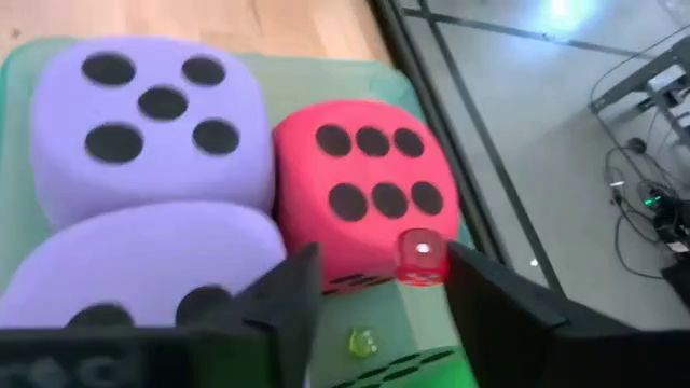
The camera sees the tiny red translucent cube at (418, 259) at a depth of 10 centimetres.
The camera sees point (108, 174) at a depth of 12 centimetres.
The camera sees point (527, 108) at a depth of 207 centimetres.
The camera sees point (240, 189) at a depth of 13 centimetres.
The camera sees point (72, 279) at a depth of 10 centimetres.
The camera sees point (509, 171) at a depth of 177 centimetres.
